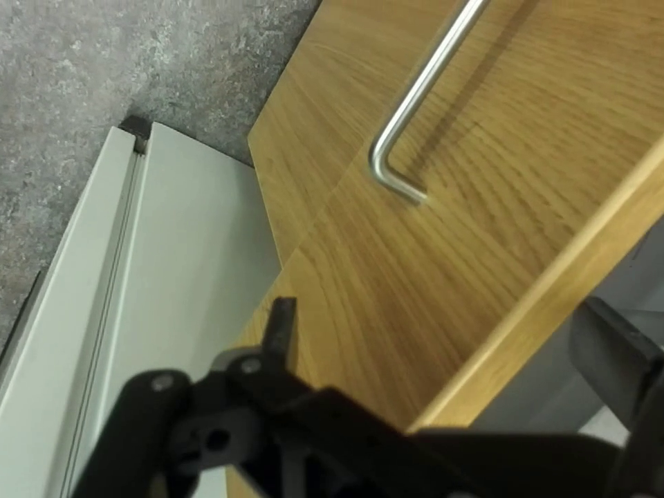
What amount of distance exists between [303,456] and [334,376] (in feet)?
0.48

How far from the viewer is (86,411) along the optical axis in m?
0.34

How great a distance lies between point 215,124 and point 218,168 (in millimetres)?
109

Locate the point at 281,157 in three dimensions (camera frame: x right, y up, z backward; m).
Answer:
(-0.064, 0.116, -0.642)

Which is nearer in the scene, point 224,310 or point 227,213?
point 224,310

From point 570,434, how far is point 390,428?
3.6 centimetres

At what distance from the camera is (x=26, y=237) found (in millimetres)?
955

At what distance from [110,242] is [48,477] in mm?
285

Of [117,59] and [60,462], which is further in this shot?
[117,59]

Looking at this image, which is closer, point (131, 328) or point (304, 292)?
point (304, 292)

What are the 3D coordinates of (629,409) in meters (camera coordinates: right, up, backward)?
(0.075, -0.041, -0.128)

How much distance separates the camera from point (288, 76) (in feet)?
2.51

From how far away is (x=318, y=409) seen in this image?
0.306ft

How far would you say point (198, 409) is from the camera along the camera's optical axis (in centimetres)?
11.0

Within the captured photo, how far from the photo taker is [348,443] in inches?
3.35

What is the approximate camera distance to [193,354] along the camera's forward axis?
447mm

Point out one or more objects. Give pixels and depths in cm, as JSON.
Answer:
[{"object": "handle", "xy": [417, 89], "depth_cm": 22.5}]

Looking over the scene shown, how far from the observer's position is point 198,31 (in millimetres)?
840
